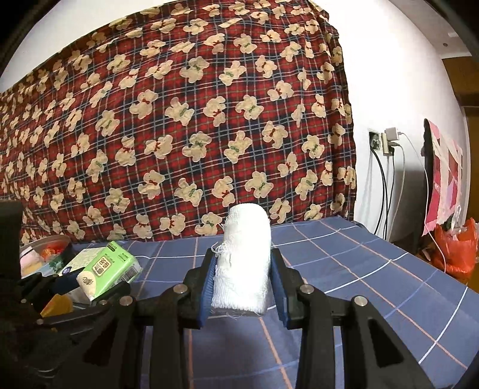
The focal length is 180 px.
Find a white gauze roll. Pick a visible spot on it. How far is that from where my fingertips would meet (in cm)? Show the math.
Where the fingertips would meet: pixel (243, 257), depth ≈ 12.9 cm
White gauze roll: pixel (242, 281), depth ≈ 9.5 cm
Ahead = object depth - fingertip depth = 9.5 - 12.9 = -3.4 cm
Right of the fingertips ≈ -0.1 cm
Down from the fingertips ≈ 0.5 cm
Total distance = sqrt(ahead^2 + right^2 + down^2) = sqrt((-3.4)^2 + (-0.1)^2 + 0.5^2) = 3.4 cm
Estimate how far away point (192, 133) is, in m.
0.417
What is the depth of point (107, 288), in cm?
12.7
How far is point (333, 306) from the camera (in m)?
0.068
